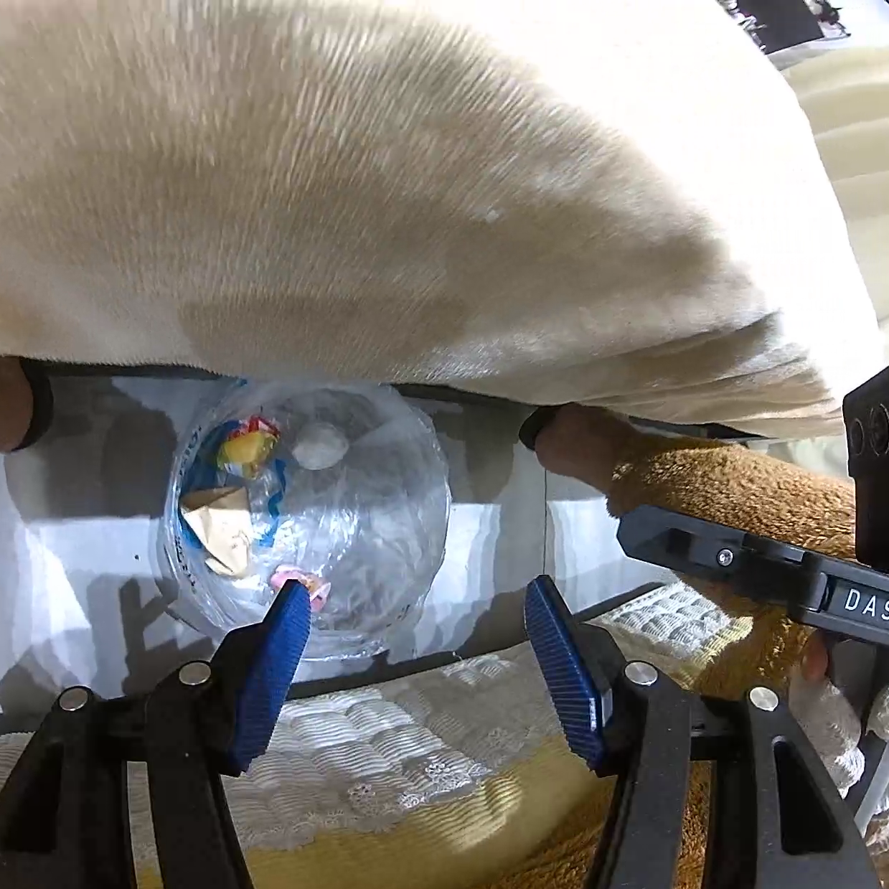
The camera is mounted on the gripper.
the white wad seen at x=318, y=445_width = 5.4 centimeters
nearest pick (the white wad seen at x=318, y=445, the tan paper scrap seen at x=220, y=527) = The tan paper scrap
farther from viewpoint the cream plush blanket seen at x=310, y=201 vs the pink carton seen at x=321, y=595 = The pink carton
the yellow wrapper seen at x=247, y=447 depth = 42.8 centimeters
